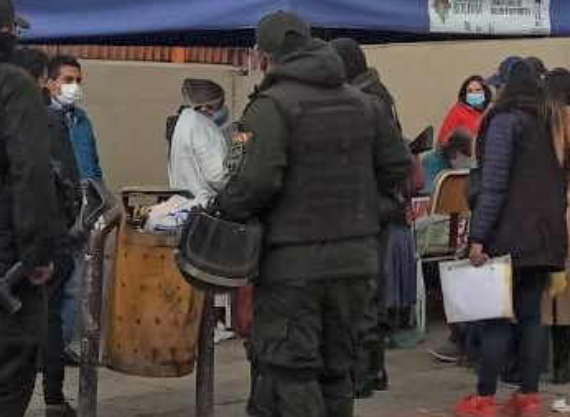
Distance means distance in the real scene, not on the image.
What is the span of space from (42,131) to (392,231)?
3.51 m

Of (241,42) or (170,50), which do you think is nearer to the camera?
(241,42)

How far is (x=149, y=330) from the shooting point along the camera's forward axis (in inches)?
300

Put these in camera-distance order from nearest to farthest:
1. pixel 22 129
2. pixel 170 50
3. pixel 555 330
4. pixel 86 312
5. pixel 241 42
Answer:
pixel 22 129 < pixel 86 312 < pixel 555 330 < pixel 241 42 < pixel 170 50

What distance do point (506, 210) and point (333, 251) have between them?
236cm

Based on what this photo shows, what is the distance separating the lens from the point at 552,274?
825 cm

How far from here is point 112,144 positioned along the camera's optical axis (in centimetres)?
1439

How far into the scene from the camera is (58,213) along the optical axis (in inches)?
232

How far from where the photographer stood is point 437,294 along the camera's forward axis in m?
10.8

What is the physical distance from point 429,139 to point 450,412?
1704 mm

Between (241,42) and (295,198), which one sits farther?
(241,42)

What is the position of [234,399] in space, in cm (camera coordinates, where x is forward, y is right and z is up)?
(859, -27, -101)

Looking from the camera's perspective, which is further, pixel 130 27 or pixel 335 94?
pixel 130 27

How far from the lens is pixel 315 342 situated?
568cm

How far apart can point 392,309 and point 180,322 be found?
1748mm

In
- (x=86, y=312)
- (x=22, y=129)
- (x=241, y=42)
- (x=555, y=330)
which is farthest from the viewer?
(x=241, y=42)

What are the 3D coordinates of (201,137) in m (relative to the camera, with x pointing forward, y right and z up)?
(9.81, -0.50, 0.43)

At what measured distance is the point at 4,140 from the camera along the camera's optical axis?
563 centimetres

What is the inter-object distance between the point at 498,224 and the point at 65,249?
2.14 metres

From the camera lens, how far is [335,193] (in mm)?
5729

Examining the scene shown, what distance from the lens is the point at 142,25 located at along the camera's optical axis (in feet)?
27.6

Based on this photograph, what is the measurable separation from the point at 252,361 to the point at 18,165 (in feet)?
3.66

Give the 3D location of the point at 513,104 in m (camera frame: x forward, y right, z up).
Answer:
(7.83, 1.11, 0.50)
